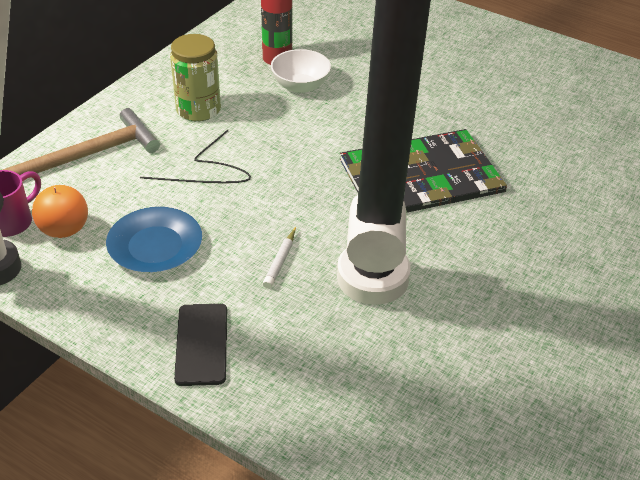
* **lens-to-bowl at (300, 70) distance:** 5.8 feet
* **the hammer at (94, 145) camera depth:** 5.1 feet
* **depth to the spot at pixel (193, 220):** 4.7 feet
